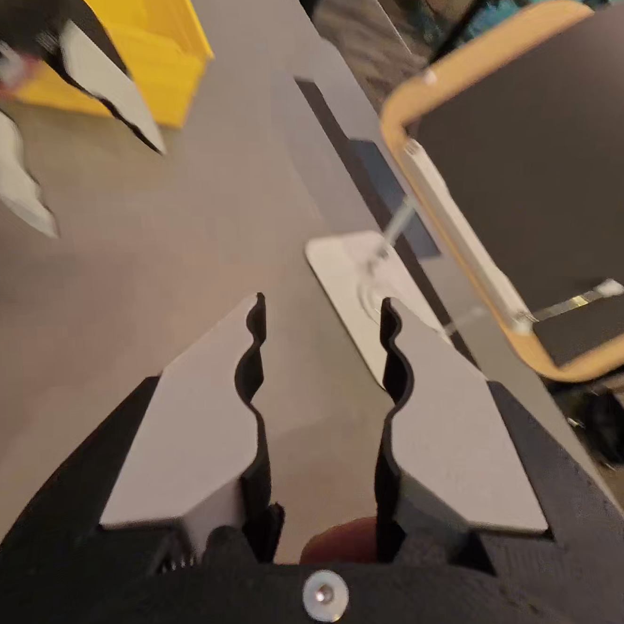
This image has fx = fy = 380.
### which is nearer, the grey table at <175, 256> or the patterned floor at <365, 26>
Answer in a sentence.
I'd say the grey table.

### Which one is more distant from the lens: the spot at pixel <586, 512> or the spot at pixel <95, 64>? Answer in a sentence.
The more distant is the spot at pixel <95, 64>.

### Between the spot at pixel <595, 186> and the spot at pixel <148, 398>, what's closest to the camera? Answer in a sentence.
The spot at pixel <148, 398> is closer.

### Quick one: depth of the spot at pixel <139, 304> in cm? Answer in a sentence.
The spot at pixel <139, 304> sits about 35.8 centimeters away.

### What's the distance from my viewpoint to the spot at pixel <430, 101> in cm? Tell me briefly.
Maybe 40.4 centimeters.

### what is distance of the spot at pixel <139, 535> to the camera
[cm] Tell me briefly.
Close to 5.9 centimeters.

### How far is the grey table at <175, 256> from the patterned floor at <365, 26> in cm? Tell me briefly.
Just about 329.4 centimeters.

